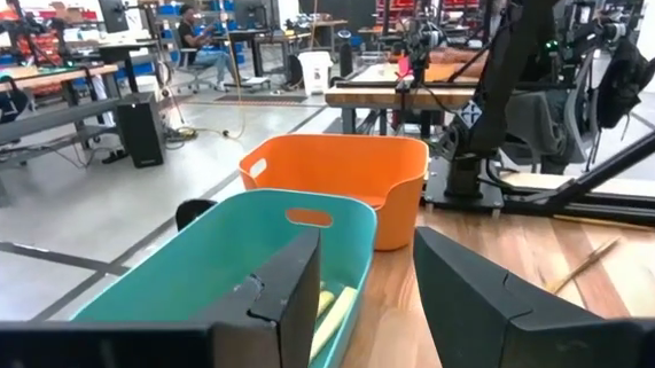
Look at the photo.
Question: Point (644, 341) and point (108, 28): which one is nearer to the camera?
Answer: Point (644, 341)

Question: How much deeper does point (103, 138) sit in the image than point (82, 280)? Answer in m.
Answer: 2.14m

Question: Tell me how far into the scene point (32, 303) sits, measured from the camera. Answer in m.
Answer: 1.79m

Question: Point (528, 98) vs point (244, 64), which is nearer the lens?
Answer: Point (528, 98)

